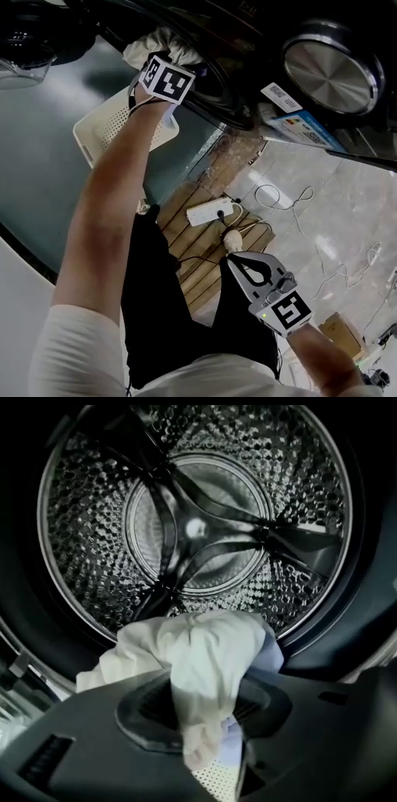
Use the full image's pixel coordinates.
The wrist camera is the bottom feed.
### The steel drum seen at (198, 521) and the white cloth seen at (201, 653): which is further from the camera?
steel drum

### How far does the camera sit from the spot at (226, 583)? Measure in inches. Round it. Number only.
19

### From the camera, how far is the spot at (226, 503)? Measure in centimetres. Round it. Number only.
31

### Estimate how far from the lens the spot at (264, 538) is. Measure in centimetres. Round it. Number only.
36

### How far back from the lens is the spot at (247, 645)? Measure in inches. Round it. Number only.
3

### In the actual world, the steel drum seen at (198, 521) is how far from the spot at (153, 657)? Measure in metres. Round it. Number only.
0.42

